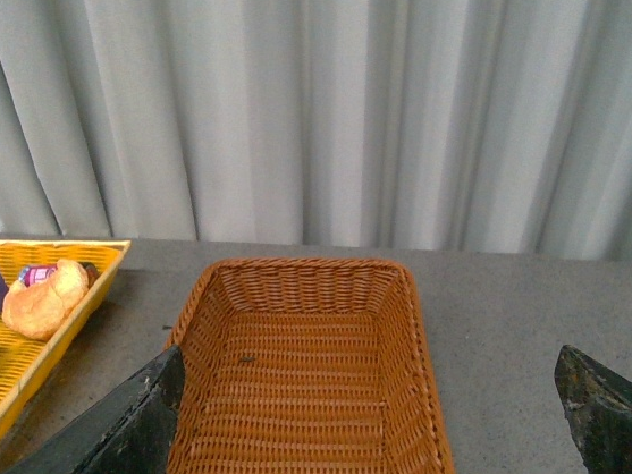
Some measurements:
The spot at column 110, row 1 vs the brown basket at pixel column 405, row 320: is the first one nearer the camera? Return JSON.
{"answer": false}
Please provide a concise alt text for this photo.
A robot gripper's view of an empty brown basket on a grey surface, with a yellow container holding several items to the left.
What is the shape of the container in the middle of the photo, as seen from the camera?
It is roughly rectangular with rounded corners.
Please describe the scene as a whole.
An empty brown container with a slatted-looking base rests on a dark grey surface in front of a pale grey curtain. At the left edge, part of a yellow container is visible with a few items inside, including a rounded tan one. Two dark gripper fingers extend into view from the lower left and lower right.
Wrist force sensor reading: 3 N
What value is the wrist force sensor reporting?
3 N
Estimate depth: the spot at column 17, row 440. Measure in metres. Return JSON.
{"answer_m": 0.405}
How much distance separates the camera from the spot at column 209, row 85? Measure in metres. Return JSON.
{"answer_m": 0.624}
